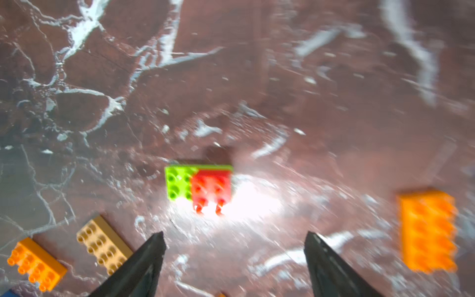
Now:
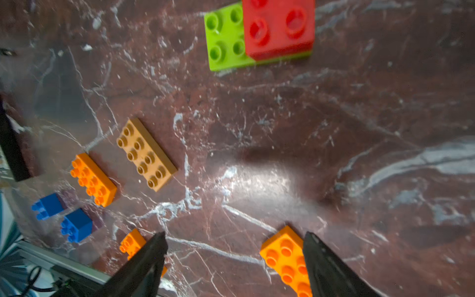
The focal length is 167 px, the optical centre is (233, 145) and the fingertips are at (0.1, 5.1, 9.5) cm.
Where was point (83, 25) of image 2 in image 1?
[45, 134]
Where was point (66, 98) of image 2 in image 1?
[10, 186]
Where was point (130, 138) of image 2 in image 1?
[92, 236]
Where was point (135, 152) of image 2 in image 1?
[95, 246]
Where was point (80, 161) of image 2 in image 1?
[23, 249]
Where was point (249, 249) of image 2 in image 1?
out of view
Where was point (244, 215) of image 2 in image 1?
[192, 288]
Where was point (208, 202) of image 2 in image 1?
[163, 280]
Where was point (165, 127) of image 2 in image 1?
[126, 224]
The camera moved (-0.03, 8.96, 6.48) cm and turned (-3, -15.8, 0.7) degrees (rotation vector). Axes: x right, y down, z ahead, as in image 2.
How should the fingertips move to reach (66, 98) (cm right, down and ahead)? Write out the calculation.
Same point in image 1: (10, 186)
Lens distortion: small, but non-square pixels can throw off triangulation
Estimated depth ≈ 20.3 cm
Right of the camera ≈ -20.3 cm
Down from the camera ≈ -5.4 cm
Offset = (right, down, depth) - fingertips = (-20.3, -5.4, 20.3) - (0.1, 5.1, 9.5) = (-20.4, -10.5, 10.8) cm
Would closing now pinch that exact spot? no
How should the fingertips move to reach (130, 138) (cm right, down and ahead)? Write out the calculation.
Same point in image 1: (92, 236)
Lens distortion: small, but non-square pixels can throw off triangulation
Estimated depth ≈ 16.2 cm
Right of the camera = (x - centre x) × depth / focal length = (130 - 233) × 16.2 / 167 = -10.0 cm
Down from the camera = (y - centre y) × depth / focal length = (138 - 145) × 16.2 / 167 = -0.7 cm
Offset = (right, down, depth) - fingertips = (-10.0, -0.7, 16.2) - (0.1, 5.1, 9.5) = (-10.1, -5.8, 6.7) cm
Would closing now pinch that exact spot? no
